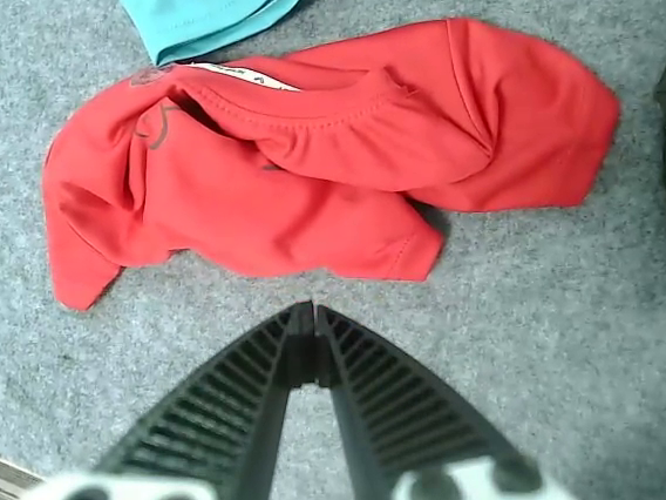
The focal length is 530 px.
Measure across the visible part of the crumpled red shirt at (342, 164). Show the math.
True size ≈ 29.5 cm
Edges: (46, 216), (618, 117)
Apparent size = √((618 − 46)² + (216 − 117)²) = 581 px
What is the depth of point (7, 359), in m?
0.327
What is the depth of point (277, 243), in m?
0.249
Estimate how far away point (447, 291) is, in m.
0.261
